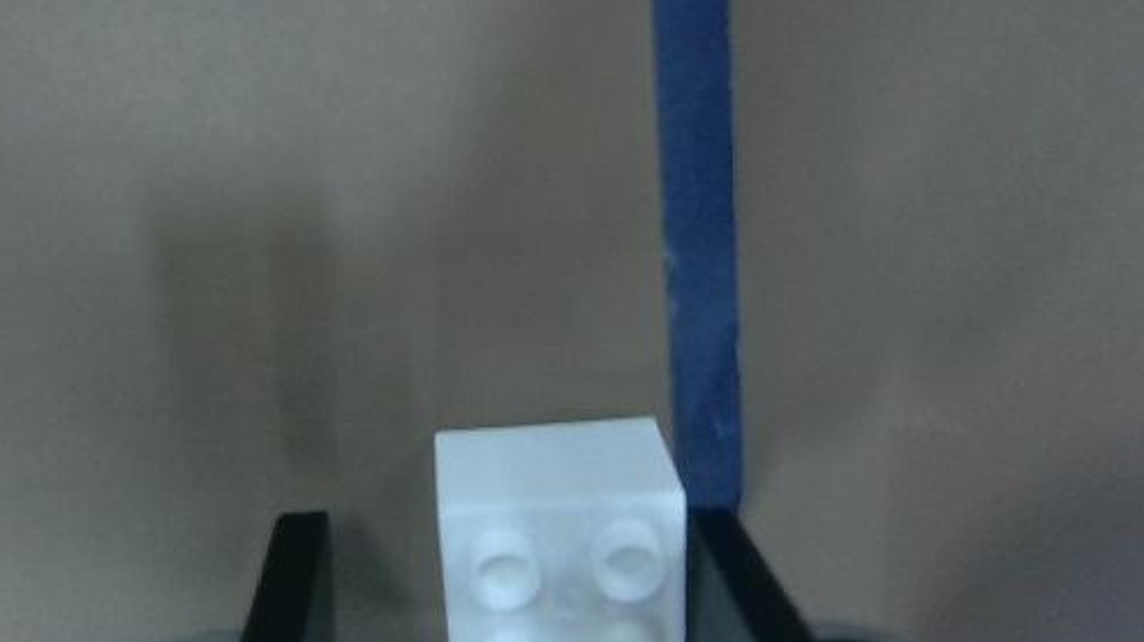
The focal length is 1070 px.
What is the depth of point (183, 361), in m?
0.153
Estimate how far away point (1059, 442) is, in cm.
16.0
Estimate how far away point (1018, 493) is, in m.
0.163
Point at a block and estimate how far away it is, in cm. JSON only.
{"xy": [560, 516], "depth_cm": 13.7}
